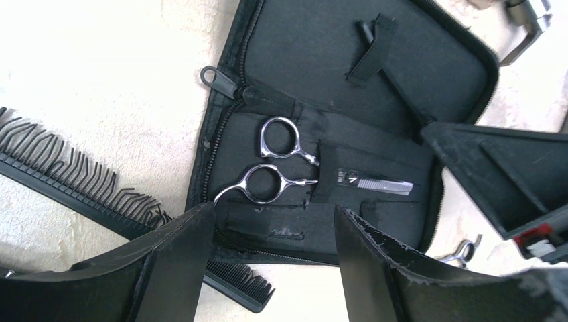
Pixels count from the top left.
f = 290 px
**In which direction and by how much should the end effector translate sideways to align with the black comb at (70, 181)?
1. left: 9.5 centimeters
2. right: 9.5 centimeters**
1

